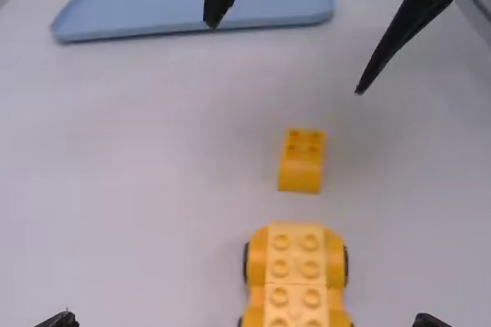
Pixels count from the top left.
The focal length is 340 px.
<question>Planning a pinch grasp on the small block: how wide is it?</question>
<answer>32 mm</answer>
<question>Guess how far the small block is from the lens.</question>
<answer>246 mm</answer>
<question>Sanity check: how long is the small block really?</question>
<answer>49 mm</answer>
